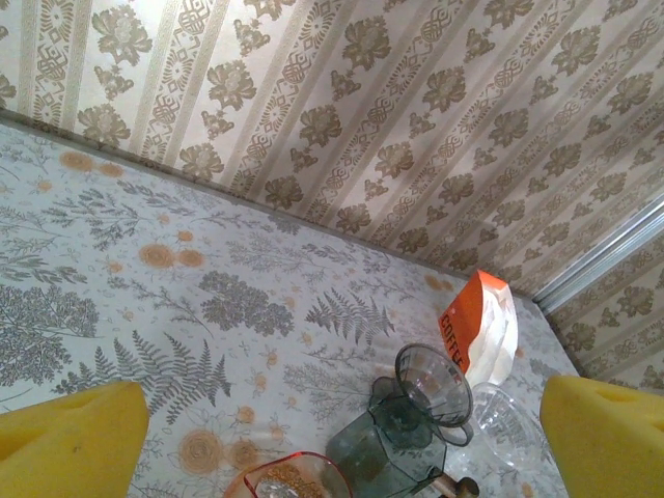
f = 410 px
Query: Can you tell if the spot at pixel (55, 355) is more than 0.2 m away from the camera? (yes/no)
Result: Yes
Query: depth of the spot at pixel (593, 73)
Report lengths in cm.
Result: Roughly 61.4 cm from the viewpoint.
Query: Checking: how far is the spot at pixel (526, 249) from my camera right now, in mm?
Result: Close to 876 mm.
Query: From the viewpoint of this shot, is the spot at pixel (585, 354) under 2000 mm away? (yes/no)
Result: Yes
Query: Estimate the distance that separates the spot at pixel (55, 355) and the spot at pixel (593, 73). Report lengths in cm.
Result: About 78.9 cm, straight-line.
